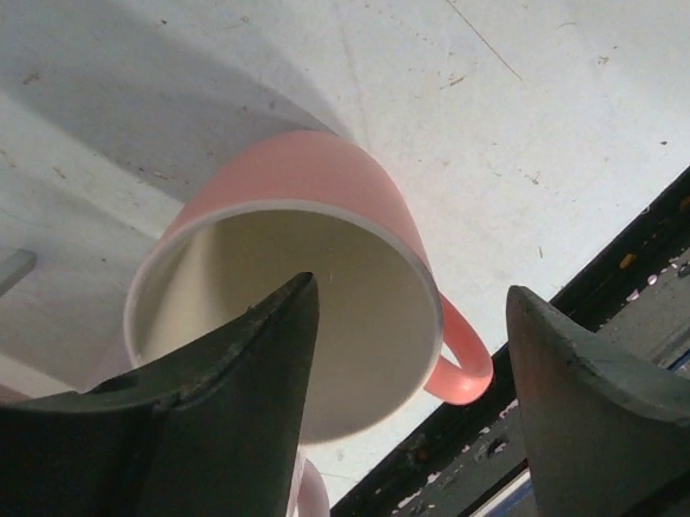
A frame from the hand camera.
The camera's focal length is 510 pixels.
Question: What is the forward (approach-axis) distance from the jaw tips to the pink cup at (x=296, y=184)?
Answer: Around 1.2 cm

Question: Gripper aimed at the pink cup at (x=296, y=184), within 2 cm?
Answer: No

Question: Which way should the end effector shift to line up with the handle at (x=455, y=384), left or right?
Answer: Right

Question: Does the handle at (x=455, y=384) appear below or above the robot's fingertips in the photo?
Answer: Below

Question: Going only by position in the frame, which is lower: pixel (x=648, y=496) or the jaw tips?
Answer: Pixel (x=648, y=496)

